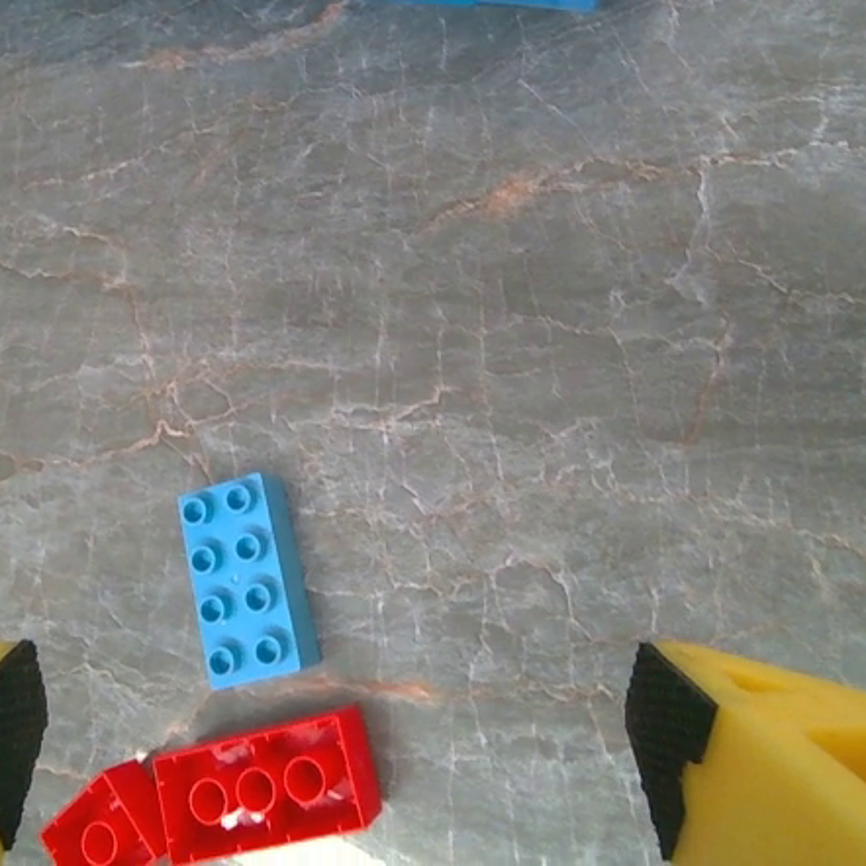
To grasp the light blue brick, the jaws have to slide left.
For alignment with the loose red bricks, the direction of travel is left.
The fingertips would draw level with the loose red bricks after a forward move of 8.7 cm.
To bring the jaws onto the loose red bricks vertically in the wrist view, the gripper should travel 13.8 cm down.
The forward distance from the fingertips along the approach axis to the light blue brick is 12.5 cm.
